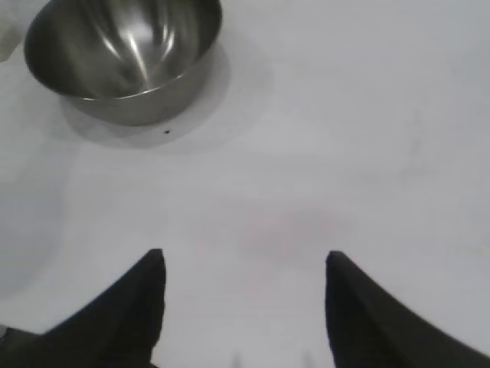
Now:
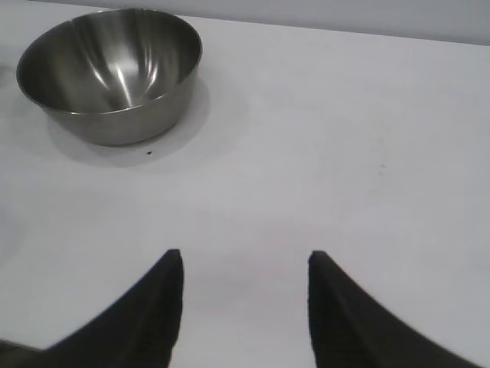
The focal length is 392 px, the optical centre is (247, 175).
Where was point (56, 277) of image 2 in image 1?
[81, 271]
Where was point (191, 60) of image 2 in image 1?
[209, 25]
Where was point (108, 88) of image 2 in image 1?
[120, 58]
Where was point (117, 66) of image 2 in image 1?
[129, 32]
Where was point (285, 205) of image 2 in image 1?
[313, 193]
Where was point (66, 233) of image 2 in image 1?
[88, 223]
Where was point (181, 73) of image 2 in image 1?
[198, 40]
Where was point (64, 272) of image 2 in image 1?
[89, 266]
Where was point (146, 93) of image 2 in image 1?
[162, 61]
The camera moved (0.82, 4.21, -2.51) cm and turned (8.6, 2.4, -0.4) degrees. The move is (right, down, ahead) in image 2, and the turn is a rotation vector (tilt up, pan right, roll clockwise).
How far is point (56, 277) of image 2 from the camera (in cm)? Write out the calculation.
Same point in image 1: (81, 271)
Lens distortion: small
Without the rotation = (81, 271) rotated by (-8.6, -2.4, 0.4) degrees = (51, 338)
Shift in y = 338 - 277 = 61 px
Pixels from centre = 338 - 175 = 163 px
Depth = (focal length * move down - pixels from centre * move ahead) / shift = (392 * 4.21 - 163 * (-2.51)) / 61 = (1650.32 - (-409.13)) / 61 = 2059.45 / 61 = 33.8 cm
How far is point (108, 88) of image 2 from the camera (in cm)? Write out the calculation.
Same point in image 1: (120, 58)
Lens distortion: small
Without the rotation = (120, 58) rotated by (-8.6, -2.4, 0.4) degrees = (107, 118)
Shift in y = 118 - 88 = 30 px
Pixels from centre = 118 - 175 = -57 px
Depth = (focal length * move down - pixels from centre * move ahead) / shift = (392 * 4.21 - (-57) * (-2.51)) / 30 = (1650.32 - 143.07) / 30 = 1507.25 / 30 = 50.2 cm
